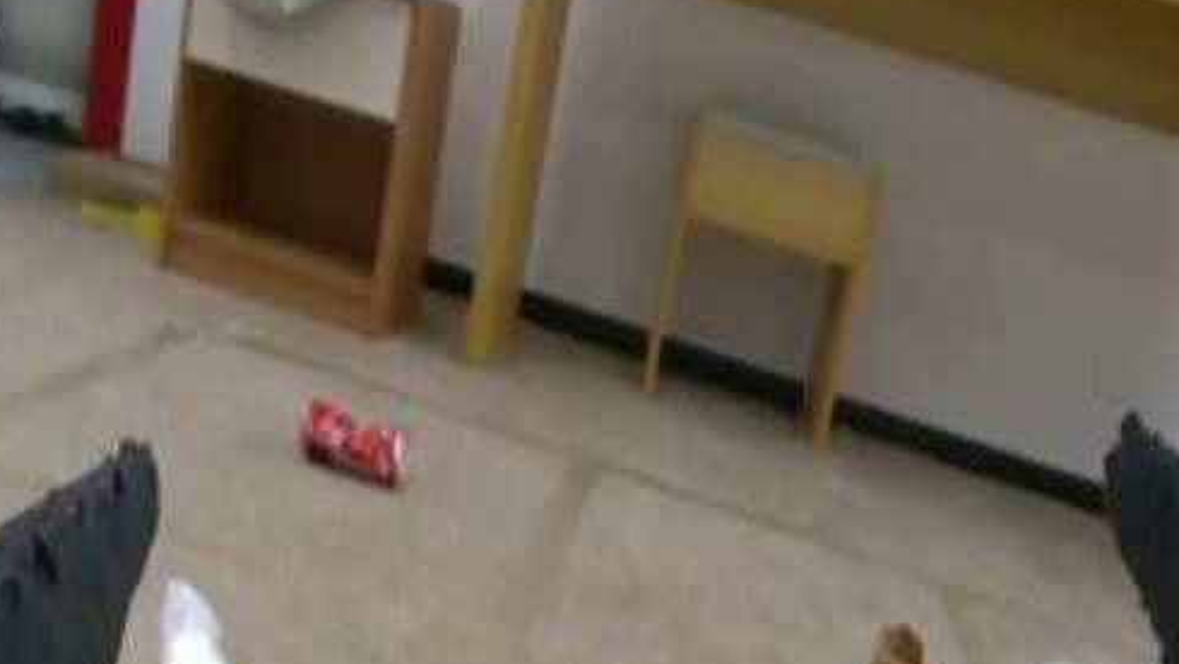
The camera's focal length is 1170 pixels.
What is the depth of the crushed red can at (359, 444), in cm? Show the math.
Actual span ≈ 12.9 cm
Opposite edges: (301, 424), (406, 460)
Apparent span = √((406 − 301)² + (460 − 424)²) = 111 px
Depth = focal length × actual span / apparent span = 1170 × 12.9 / 111 = 136.0 cm
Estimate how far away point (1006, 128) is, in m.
2.240
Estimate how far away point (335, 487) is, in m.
1.375
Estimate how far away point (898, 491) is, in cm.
202.5
